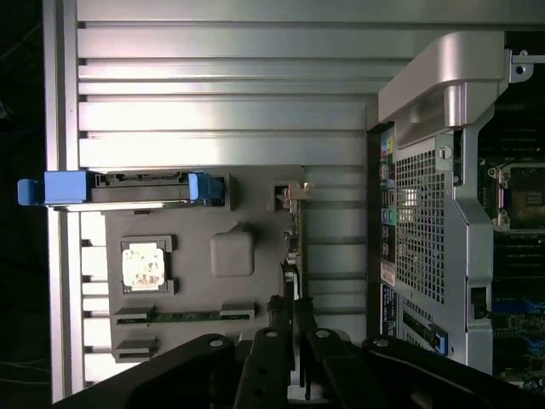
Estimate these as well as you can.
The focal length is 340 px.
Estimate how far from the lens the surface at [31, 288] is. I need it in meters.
around 1.193 m

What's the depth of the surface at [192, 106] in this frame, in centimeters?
around 36.8 cm

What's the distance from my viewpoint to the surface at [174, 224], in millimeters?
around 364 mm

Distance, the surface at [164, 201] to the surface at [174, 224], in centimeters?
around 15.5 cm

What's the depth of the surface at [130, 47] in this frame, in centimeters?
around 36.6 cm

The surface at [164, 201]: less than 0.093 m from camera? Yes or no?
no

